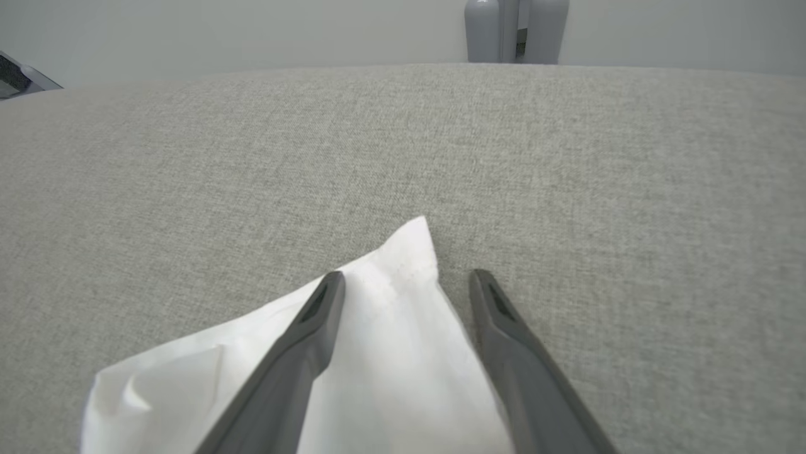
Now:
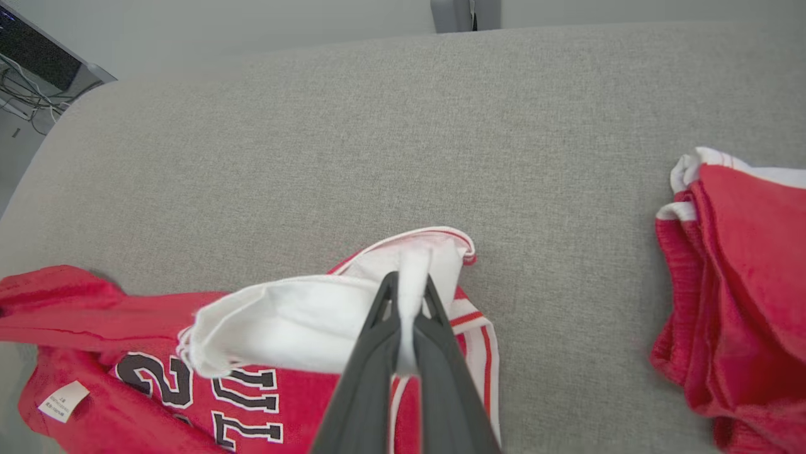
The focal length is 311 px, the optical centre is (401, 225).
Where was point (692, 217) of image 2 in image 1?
out of view
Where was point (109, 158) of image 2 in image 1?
out of view
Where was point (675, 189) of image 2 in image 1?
out of view
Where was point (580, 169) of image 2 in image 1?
out of view
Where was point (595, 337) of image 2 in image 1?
out of view
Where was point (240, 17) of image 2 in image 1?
[197, 23]
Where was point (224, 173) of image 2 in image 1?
[59, 359]
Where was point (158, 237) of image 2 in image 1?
out of view
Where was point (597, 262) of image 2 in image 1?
out of view
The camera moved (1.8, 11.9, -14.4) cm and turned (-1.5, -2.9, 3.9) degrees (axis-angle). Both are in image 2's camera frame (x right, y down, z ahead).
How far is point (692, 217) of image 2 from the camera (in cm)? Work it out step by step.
In image 1: out of view, so can't triangulate
Depth ~ 15.4 cm
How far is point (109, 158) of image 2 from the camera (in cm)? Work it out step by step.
In image 1: out of view, so can't triangulate
Depth ~ 37.2 cm
